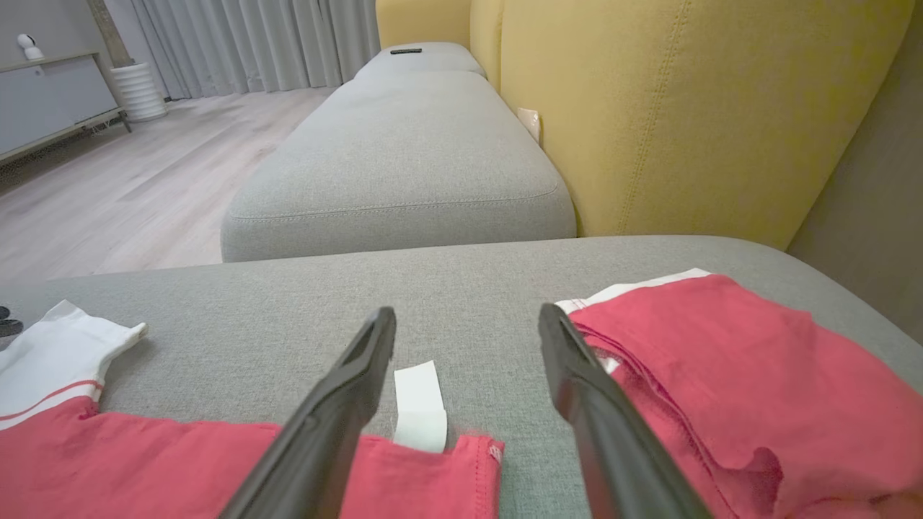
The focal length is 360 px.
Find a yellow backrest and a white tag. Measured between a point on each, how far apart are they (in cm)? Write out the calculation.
Yellow backrest: at (685, 109), depth ≈ 39.6 cm
White tag: at (420, 404), depth ≈ 20.3 cm
Gap in the image plane ≈ 38.7 cm
Depth gap = 39.6 − 20.3 = 19.3 cm
Total distance = √(gap in the image plane² + depth gap²) = √(38.7² + 19.3²) = 43.2 cm
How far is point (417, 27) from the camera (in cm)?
228.1
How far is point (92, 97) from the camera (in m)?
2.016
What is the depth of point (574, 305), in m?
0.217
